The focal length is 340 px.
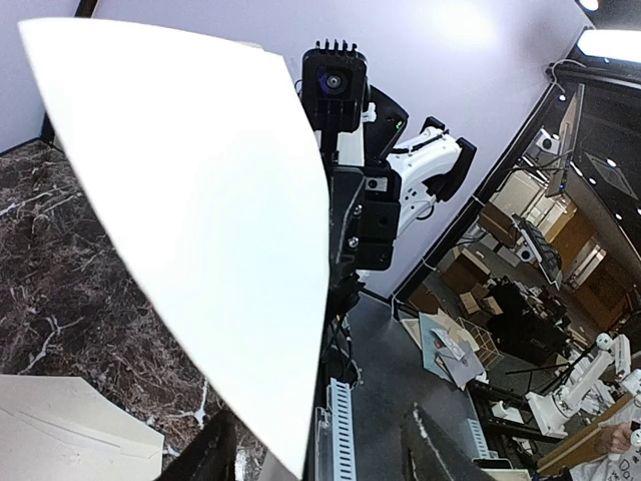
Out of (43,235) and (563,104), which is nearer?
(43,235)

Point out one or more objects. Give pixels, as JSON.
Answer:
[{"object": "letter", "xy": [201, 200]}]

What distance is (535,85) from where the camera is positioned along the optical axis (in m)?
0.605

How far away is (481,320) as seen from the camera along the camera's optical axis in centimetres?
314.3

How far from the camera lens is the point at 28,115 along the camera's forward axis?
1.861 feet

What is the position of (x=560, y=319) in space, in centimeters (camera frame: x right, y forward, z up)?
(272.5, 302.9, -84.5)

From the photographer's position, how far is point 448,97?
2.102ft

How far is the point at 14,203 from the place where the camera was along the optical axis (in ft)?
1.465

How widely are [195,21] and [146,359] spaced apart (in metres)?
0.635

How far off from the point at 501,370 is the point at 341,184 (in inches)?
130.31

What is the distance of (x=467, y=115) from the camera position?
655 millimetres

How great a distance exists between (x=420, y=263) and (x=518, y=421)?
522 millimetres

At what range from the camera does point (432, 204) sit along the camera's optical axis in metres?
0.535

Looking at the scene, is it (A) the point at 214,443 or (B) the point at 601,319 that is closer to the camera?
(A) the point at 214,443

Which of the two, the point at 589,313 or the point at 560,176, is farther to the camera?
the point at 589,313

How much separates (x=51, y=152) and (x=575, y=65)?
1.152 meters

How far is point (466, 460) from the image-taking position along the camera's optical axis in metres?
0.060

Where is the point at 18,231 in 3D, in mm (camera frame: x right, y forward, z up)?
(-476, 416, 16)
